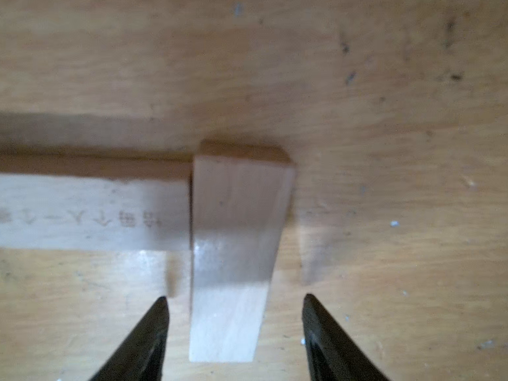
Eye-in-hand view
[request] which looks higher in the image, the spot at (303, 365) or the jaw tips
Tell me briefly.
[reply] The jaw tips are higher in the image.
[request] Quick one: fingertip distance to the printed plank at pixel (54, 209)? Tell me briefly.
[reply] Distance is 2.9 inches.
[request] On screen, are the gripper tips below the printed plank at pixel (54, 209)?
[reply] Yes.
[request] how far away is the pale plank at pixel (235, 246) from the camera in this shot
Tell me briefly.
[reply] 2.8 inches, roughly.
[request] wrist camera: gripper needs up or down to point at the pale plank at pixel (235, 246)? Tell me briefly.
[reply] Go up.
